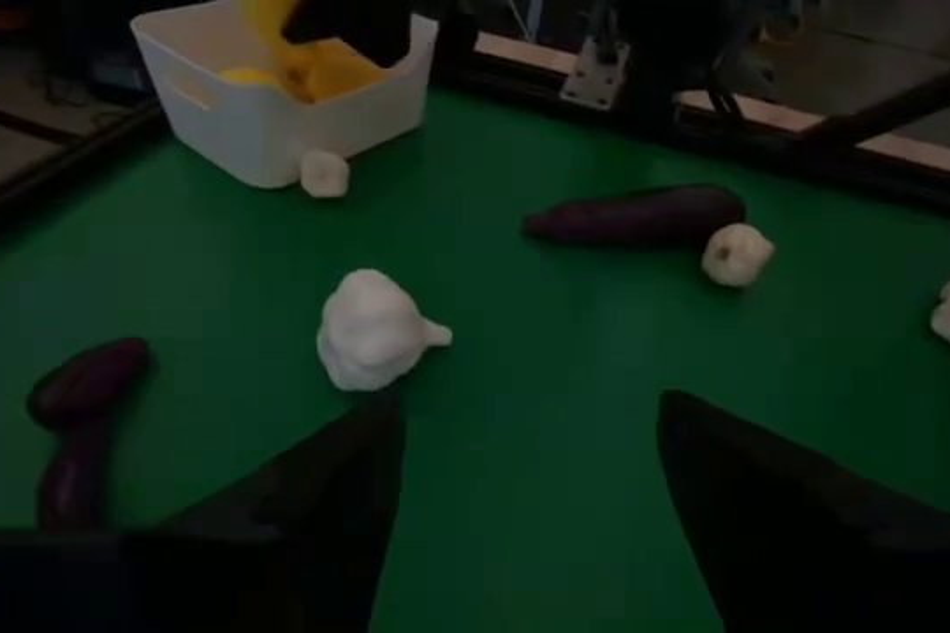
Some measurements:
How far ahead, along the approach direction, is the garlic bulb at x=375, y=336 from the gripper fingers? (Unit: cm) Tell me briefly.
Around 15.6 cm forward.

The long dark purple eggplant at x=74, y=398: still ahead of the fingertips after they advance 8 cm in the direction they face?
yes

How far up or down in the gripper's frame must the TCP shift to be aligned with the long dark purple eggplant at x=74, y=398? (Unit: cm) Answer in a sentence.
The gripper should go 6.5 cm down.

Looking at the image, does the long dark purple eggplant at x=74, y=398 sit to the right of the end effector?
no

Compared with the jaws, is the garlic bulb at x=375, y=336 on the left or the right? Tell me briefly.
Left for the garlic bulb at x=375, y=336.

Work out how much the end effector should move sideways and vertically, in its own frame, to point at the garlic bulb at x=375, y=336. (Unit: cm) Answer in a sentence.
It's 6.4 cm left and 4.4 cm down.

